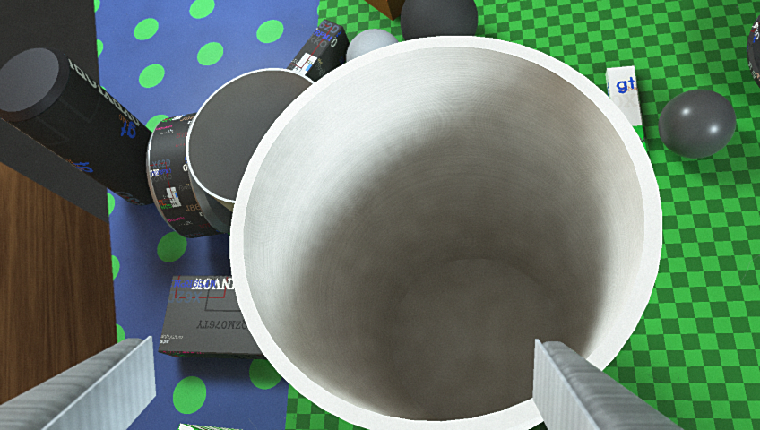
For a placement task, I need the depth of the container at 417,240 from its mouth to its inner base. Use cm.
Around 20.8 centimeters.
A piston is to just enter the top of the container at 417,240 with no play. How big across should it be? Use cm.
Around 11.8 centimeters.
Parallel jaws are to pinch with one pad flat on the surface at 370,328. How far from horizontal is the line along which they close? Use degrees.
Around 3 degrees.
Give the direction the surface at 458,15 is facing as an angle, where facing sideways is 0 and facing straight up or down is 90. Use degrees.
Around 41 degrees.
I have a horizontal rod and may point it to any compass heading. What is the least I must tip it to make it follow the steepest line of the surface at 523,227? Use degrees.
Around 88 degrees.
